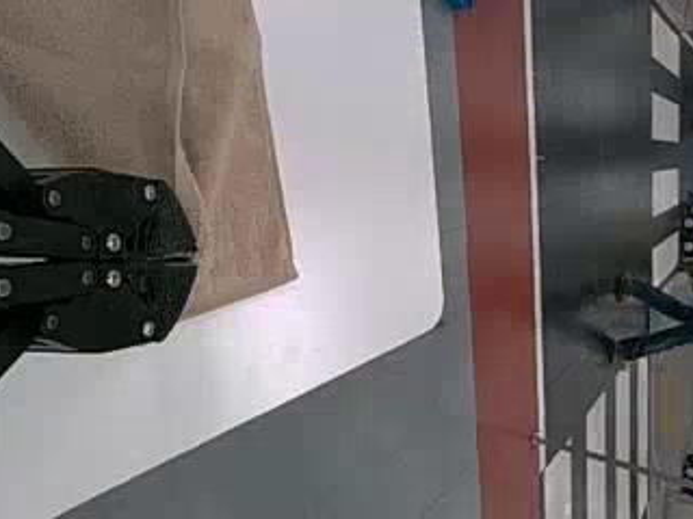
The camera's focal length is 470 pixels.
- Is the camera closer to the surface at (544, 169) than to the surface at (585, 381)? Return JSON.
- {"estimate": true}
- Which of the surface at (416, 396) and the surface at (213, 249) is at the front, depth-wise? Return JSON.
- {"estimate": "surface at (213, 249)"}
- From the camera's point of view, how much farther is the surface at (351, 440) than the surface at (180, 494), in m? Return JSON.
- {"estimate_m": 0.49}
